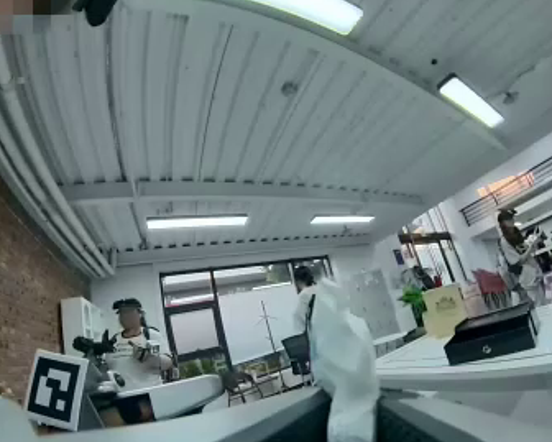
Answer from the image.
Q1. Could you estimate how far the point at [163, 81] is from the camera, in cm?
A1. Approximately 188.2 cm.

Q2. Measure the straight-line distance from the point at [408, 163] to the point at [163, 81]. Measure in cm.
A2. 324.9 cm

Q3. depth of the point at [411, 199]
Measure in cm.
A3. That's 432.7 cm.

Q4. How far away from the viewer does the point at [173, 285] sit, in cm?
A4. It's about 471.1 cm away.

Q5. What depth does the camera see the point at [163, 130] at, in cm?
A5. The camera is 232.5 cm from the point at [163, 130].

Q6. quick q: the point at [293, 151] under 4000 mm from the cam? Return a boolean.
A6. true

